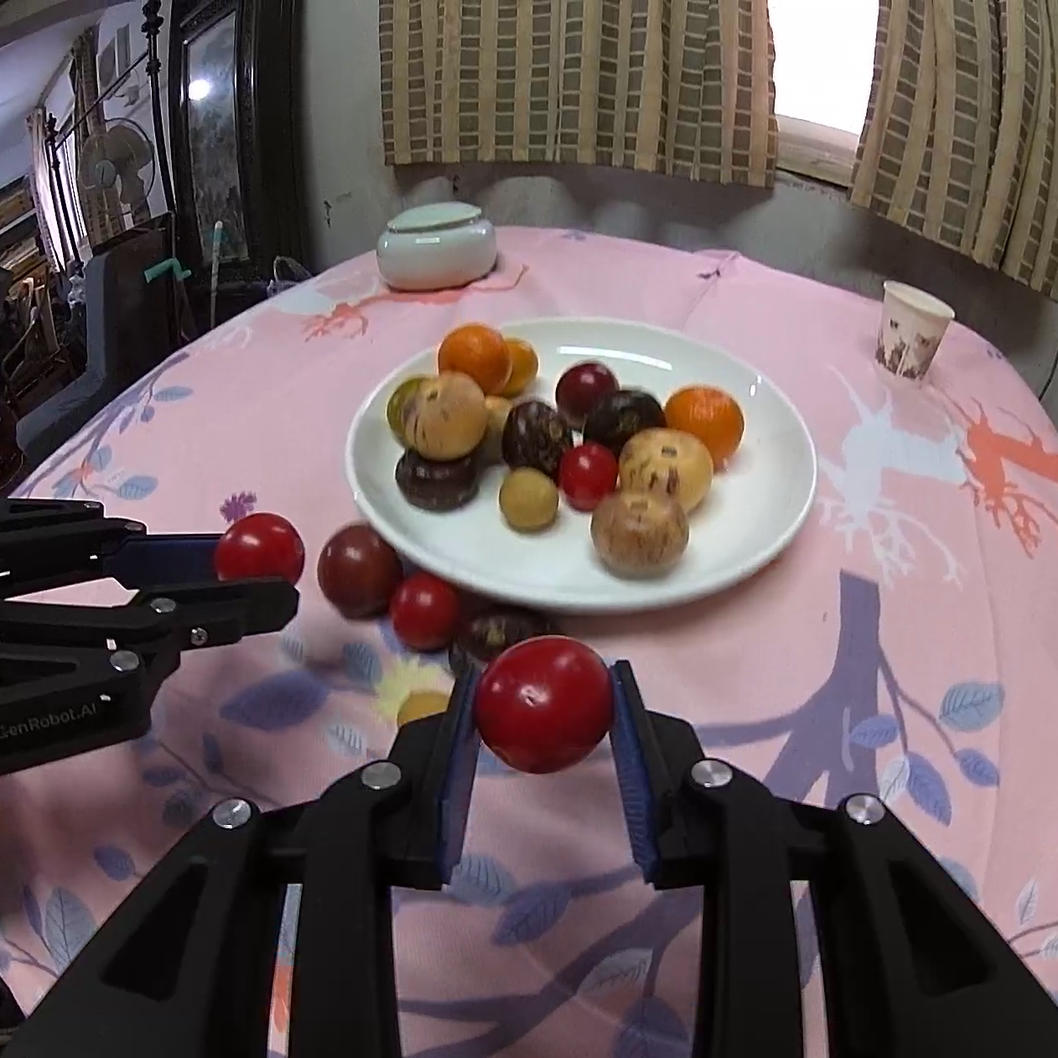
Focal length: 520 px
Prompt: If this photo were rotated 90 degrees clockwise, would the red tomato near (543, 705) be below or above the paper cup?
Response: above

Prompt: If a person looks straight into the lens, is the paper cup on their left side relative to the red tomato near (543, 705)?
Response: yes

Prompt: If this were one lens of a stereo pair, which would show the smaller disparity between left and right images: the paper cup or the red tomato near (543, 705)?
Response: the paper cup

Prompt: Once the picture is rotated 180 degrees, which would have the smaller top-origin y pixel value, the red tomato near (543, 705) or the paper cup?
Response: the red tomato

